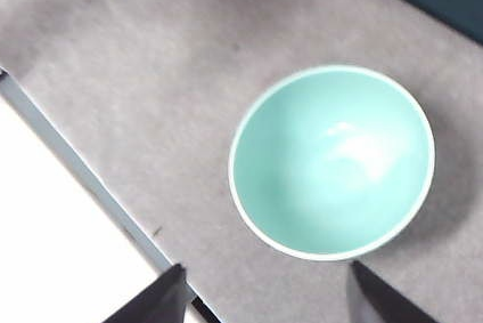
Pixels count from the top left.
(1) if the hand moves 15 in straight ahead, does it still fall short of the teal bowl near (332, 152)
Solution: nope
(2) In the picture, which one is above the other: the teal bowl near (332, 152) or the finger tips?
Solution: the teal bowl near (332, 152)
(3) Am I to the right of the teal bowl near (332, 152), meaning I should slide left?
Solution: nope
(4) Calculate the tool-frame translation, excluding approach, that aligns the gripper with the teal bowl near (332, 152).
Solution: 1.8 in to the right and 2.1 in down
